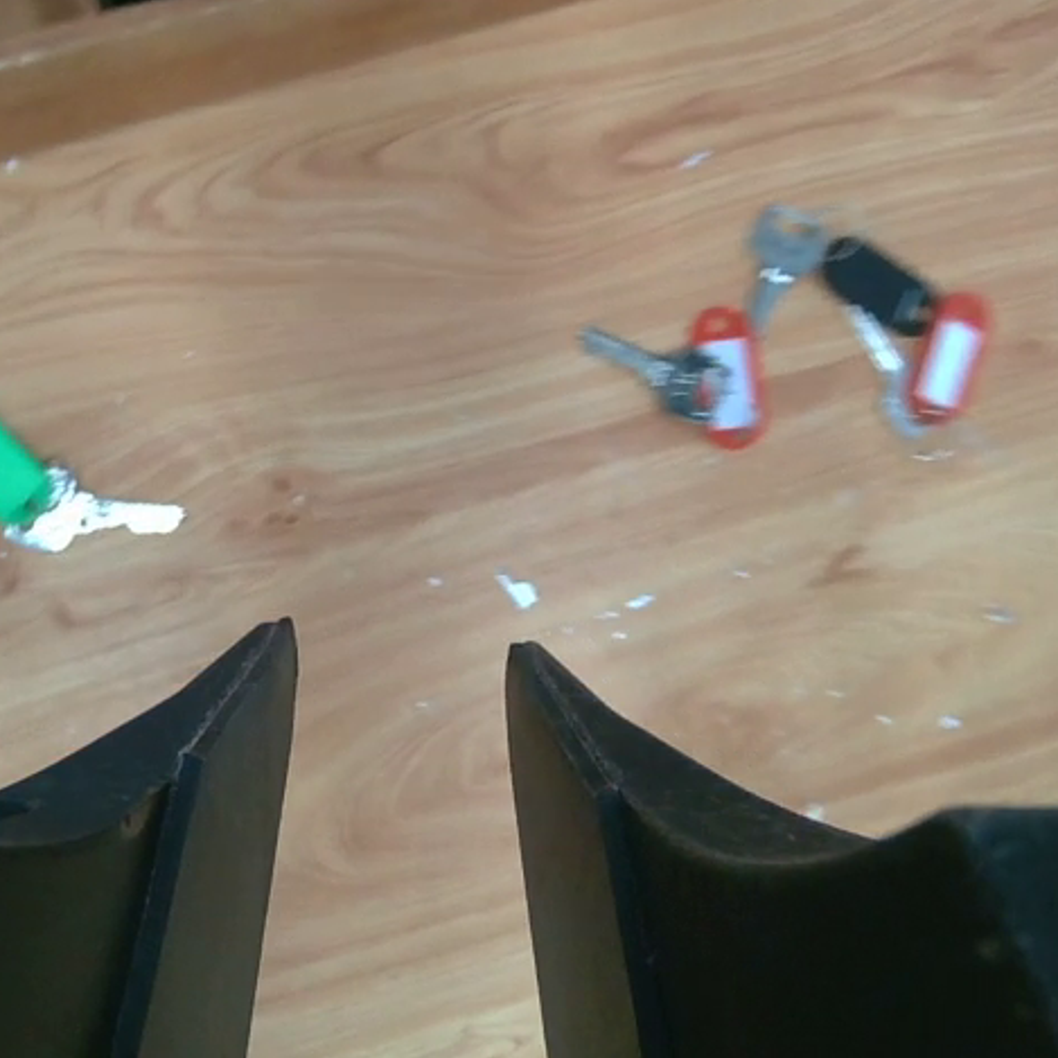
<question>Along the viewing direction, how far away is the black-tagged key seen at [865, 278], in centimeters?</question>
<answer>approx. 30 centimeters</answer>
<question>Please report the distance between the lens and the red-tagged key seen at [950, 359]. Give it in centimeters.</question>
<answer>approx. 31 centimeters</answer>
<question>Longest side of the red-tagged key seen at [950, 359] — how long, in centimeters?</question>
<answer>approx. 5 centimeters</answer>
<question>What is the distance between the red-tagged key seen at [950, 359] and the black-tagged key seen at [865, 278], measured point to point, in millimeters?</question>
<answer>approx. 43 millimeters</answer>
